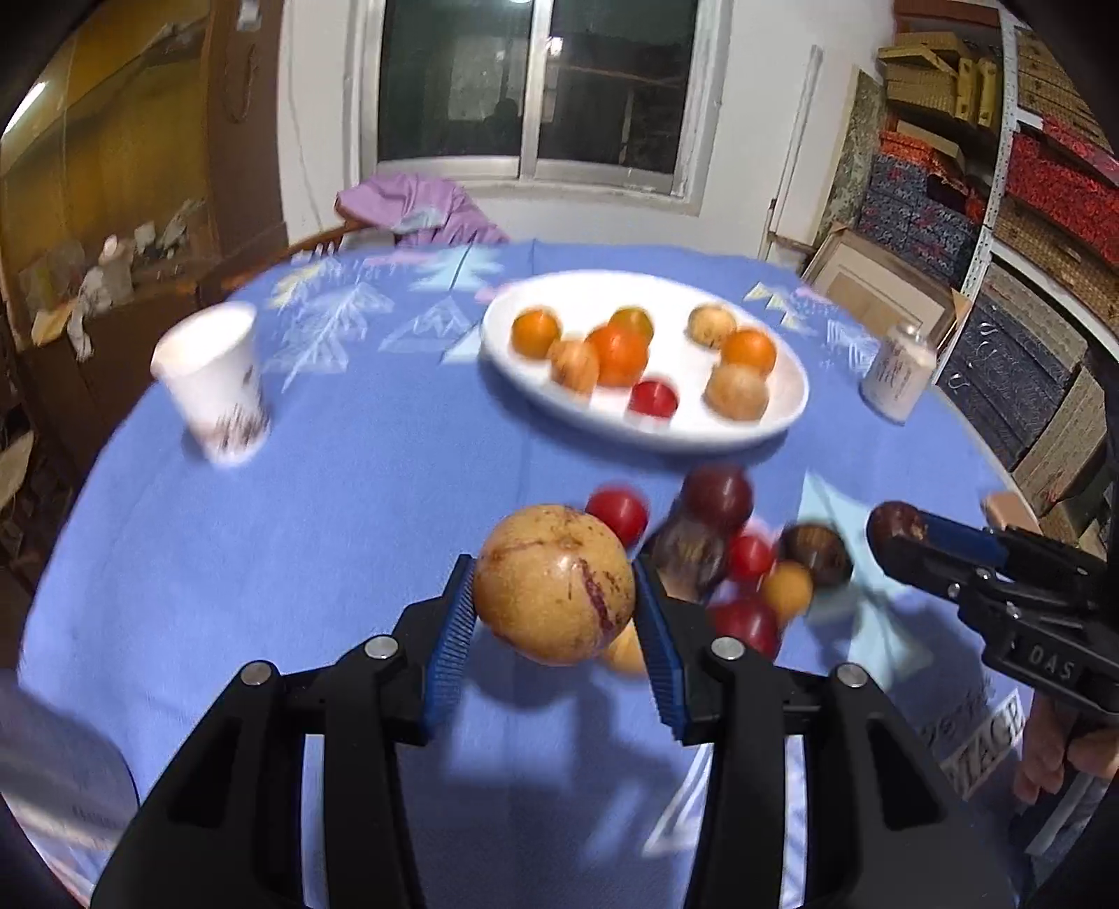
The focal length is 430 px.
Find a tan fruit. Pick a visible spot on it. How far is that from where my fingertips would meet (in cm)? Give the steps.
Where the fingertips would meet: pixel (552, 572), depth ≈ 13.1 cm
Tan fruit: pixel (553, 575), depth ≈ 9.7 cm
Ahead = object depth - fingertip depth = 9.7 - 13.1 = -3.4 cm
Right of the fingertips ≈ 0.0 cm
Down from the fingertips ≈ -0.8 cm
Total distance = sqrt(ahead^2 + right^2 + down^2) = sqrt((-3.4)^2 + 0.0^2 + (-0.8)^2) = 3.5 cm
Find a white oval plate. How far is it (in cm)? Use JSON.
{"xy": [585, 298], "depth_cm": 39.0}
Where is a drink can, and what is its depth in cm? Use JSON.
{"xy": [903, 367], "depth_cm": 30.3}
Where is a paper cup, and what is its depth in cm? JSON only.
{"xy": [211, 386], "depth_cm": 18.5}
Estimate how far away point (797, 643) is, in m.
0.176
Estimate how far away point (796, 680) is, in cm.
6.5
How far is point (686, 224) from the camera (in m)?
1.273
